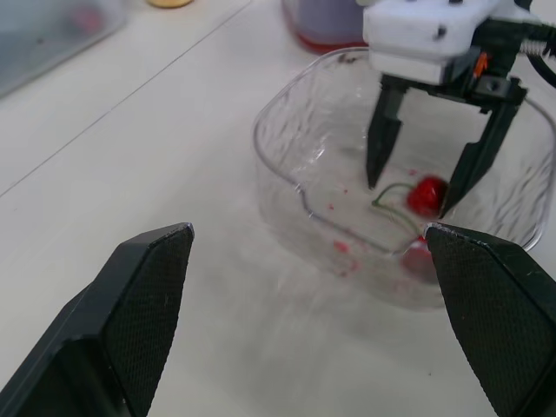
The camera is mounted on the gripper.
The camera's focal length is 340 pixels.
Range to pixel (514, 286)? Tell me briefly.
I'd estimate 65 millimetres.
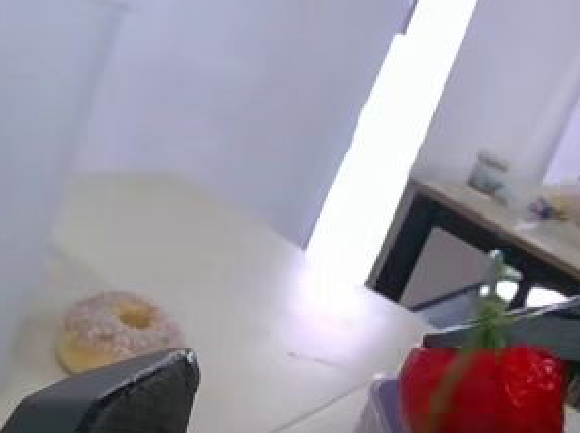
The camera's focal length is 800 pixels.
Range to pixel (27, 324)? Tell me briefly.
I'd estimate 531 millimetres.
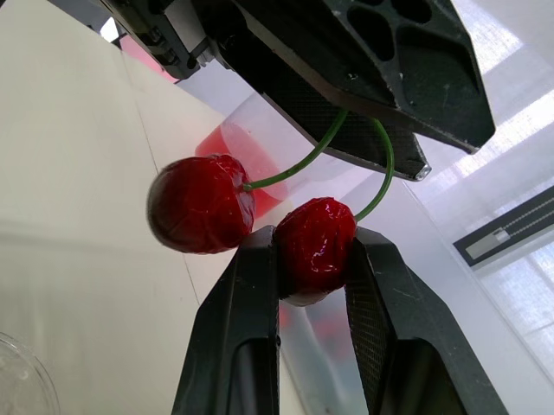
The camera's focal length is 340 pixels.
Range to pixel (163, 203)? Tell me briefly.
I'd estimate 87 millimetres.
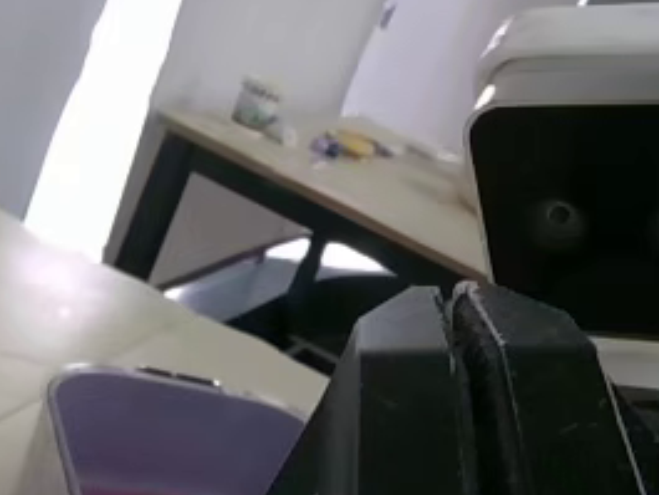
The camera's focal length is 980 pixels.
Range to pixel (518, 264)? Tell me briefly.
I'd estimate 150 millimetres.
